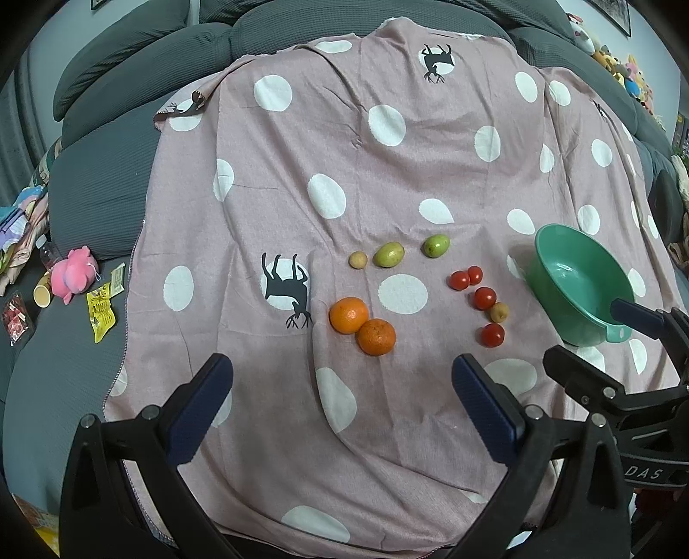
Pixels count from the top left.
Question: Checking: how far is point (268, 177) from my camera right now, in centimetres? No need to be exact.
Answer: It's roughly 36 cm from the lens.

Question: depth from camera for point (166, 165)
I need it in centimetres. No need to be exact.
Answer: Estimated at 35 cm.

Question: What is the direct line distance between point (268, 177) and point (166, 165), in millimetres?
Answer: roughly 199 mm

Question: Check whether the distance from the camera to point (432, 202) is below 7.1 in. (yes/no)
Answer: No

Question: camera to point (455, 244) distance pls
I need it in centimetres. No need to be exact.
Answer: It's about 40 cm away.

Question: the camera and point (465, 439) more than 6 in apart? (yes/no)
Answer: Yes

